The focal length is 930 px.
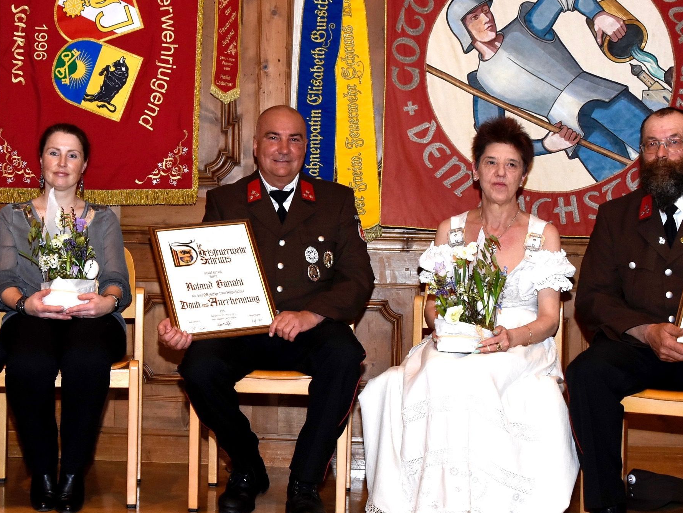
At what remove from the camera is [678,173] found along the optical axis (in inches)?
145

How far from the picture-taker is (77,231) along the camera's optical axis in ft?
11.9

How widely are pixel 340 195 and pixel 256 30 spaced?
112 centimetres

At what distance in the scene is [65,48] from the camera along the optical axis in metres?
4.61

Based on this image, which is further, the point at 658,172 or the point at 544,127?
the point at 544,127

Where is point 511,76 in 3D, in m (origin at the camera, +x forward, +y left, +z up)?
(4.62, -0.84, 0.89)

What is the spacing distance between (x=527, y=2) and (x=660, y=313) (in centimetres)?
179

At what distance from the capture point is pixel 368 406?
369 cm

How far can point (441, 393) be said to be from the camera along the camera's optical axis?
11.2 ft

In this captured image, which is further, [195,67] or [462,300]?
[195,67]

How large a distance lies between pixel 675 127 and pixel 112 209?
2628mm

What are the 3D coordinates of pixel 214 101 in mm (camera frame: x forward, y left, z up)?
(4725, 653, 796)

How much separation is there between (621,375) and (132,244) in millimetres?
2475

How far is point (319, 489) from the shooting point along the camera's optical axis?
159 inches

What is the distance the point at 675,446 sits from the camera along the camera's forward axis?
15.3 feet

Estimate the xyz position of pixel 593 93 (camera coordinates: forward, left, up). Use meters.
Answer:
(4.61, -1.24, 0.80)

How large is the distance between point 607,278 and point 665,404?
22.7 inches

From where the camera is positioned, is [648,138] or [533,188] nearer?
[648,138]

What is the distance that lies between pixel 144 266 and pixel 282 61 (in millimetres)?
1258

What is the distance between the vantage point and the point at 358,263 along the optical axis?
159 inches

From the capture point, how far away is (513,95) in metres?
4.62
